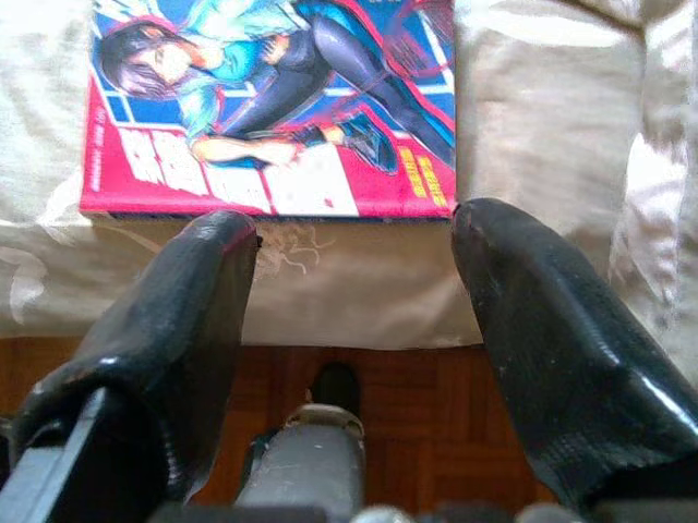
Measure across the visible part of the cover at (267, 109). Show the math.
Actual span ~ 20.2 cm
Opposite edges: (88, 109), (453, 109)
Apparent span = 453 - 88 = 365 px
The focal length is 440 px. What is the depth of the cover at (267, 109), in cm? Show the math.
Distance = focal length * actual span / apparent span = 440 * 20.2 / 365 = 24.4 cm
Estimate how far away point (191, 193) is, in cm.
24.0
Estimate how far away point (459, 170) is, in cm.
24.8
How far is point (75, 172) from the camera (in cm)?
25.2
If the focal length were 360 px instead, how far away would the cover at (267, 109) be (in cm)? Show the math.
Distance = focal length * actual span / apparent span = 360 * 20.2 / 365 = 19.9 cm
